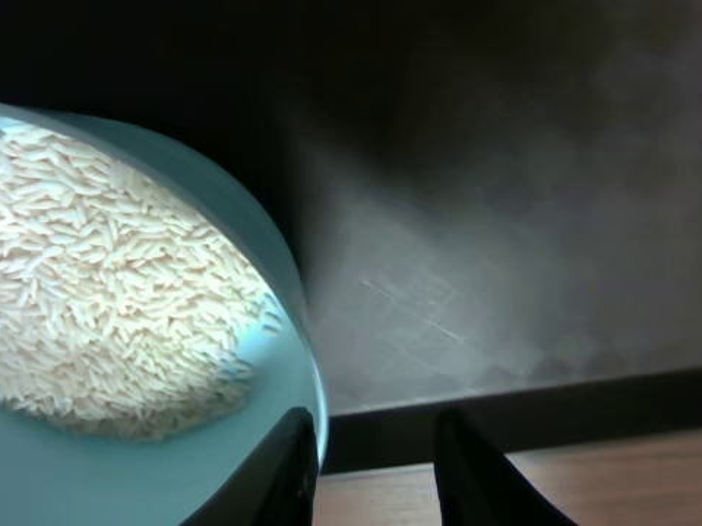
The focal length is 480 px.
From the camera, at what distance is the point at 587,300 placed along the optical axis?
0.437 feet

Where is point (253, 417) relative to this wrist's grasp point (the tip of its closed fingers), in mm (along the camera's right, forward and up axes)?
(-31, 42, -10)

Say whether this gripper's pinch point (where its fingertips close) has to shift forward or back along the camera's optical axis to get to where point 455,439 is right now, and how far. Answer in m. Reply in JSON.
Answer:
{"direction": "back", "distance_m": 0.019}

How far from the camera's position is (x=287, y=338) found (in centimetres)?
13.0

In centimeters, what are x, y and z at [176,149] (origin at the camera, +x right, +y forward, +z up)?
(-4.1, 11.5, 2.7)

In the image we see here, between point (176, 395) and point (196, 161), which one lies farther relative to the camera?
point (176, 395)

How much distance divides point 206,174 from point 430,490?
5.29 inches

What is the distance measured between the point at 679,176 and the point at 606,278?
0.032m

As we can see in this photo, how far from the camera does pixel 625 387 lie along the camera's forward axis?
14.6cm

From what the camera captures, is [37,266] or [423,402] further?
[423,402]

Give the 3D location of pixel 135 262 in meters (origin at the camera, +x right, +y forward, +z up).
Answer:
(-0.056, 0.125, 0.000)

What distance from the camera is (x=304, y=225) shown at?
0.128m

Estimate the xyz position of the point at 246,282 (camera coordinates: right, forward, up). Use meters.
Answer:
(-0.027, 0.126, -0.005)

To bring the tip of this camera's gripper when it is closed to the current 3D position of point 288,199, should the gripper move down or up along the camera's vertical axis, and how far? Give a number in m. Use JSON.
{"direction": "up", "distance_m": 0.050}

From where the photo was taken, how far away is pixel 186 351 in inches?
5.38

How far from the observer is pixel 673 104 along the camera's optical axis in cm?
11.0

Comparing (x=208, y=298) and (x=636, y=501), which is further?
(x=636, y=501)

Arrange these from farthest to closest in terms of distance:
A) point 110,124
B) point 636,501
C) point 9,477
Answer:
point 636,501
point 9,477
point 110,124

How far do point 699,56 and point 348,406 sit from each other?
0.134 metres

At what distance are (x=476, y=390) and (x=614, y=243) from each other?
6.1 centimetres

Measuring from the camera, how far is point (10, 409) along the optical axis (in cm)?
14.0

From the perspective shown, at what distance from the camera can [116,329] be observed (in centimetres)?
13.4

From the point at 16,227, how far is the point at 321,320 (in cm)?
8.1

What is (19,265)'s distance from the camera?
0.405ft

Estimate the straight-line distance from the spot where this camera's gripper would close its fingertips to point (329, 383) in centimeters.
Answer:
5.7

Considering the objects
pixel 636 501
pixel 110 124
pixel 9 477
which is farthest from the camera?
pixel 636 501

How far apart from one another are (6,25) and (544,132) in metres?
0.128
